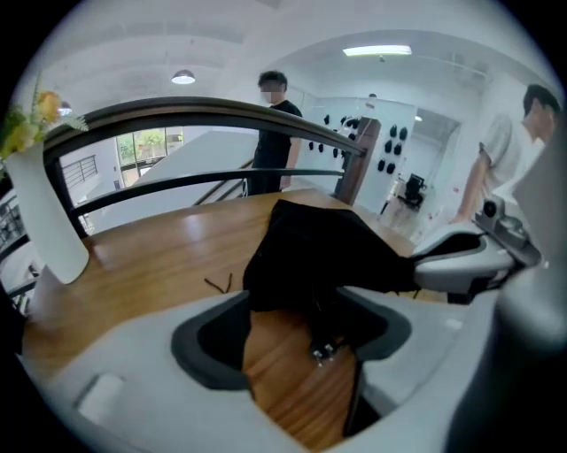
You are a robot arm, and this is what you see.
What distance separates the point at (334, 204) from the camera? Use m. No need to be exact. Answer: Depth: 0.51 meters.
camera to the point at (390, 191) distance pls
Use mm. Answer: Maybe 2613 millimeters.
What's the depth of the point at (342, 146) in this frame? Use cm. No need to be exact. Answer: 75 centimeters from the camera.
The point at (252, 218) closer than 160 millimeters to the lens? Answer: no
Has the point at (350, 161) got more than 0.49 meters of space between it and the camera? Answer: yes
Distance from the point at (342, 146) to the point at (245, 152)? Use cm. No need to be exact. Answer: Around 154 centimeters.
